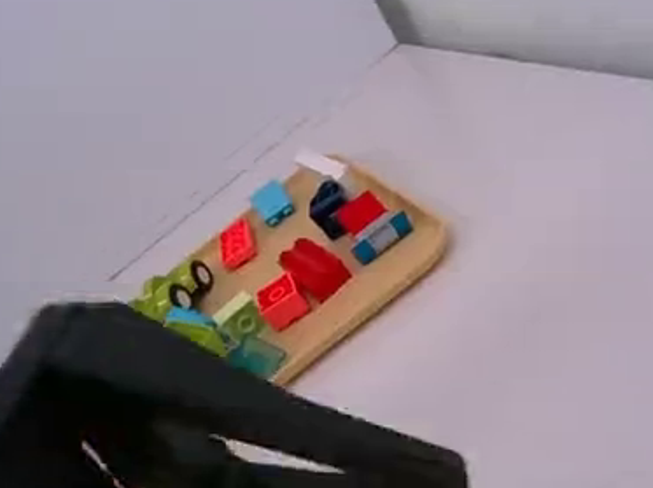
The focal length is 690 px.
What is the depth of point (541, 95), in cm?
56.3
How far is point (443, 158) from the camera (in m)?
0.57
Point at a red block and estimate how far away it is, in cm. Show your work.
Position in the image: (282, 303)
Endpoints: (262, 315), (299, 291)
Span in the image = √((299 − 262)² + (315 − 291)²) = 44 px
Physical span ≈ 3.2 cm
Depth = focal length × physical span ÷ span in the image = 690 × 3.2 ÷ 44 = 50.2 cm
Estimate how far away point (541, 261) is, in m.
0.42
